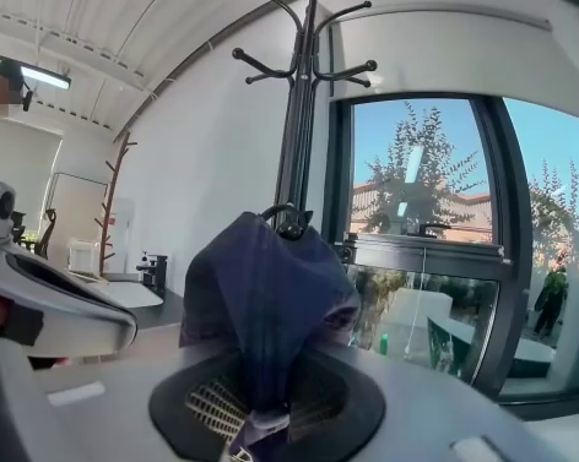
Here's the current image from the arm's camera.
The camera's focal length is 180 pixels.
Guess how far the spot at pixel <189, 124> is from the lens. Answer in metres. Roughly 0.989 m from the viewpoint.
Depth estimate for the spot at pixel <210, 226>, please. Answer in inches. Looks like 27.9 in.
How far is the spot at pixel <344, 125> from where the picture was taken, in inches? 31.9 in.
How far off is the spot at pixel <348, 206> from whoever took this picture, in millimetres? Maybe 747 mm.
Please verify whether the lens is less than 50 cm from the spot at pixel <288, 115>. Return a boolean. True
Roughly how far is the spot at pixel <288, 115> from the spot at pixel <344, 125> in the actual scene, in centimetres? It's about 65.1 cm.
